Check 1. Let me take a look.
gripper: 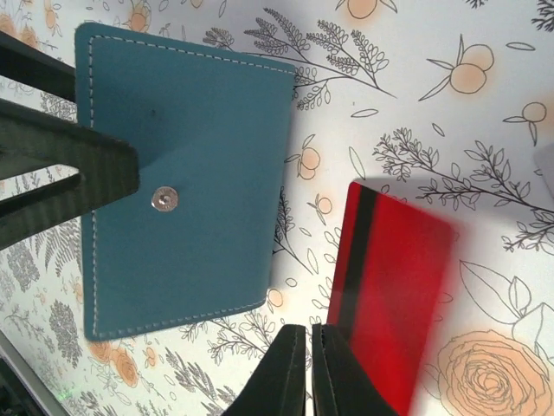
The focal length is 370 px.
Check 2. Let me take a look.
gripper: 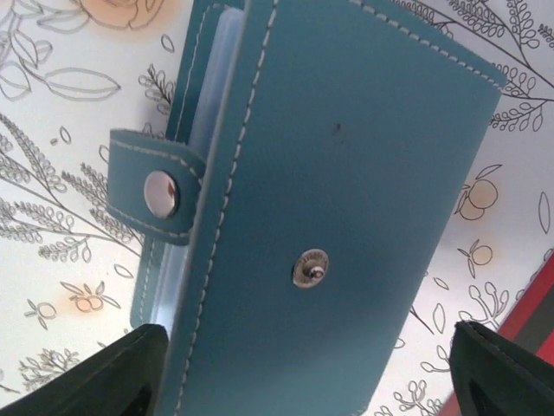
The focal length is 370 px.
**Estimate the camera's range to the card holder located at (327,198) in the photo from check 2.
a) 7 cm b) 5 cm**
a)

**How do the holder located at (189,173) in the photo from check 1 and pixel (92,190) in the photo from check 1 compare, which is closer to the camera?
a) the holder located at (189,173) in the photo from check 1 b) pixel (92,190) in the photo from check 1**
b)

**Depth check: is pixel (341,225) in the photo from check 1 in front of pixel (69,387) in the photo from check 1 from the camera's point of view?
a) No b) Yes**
b)

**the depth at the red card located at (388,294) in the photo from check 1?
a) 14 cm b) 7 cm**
a)

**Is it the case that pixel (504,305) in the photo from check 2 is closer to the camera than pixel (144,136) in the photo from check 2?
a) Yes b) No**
b)

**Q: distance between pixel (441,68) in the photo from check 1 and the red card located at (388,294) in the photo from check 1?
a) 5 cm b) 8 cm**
b)

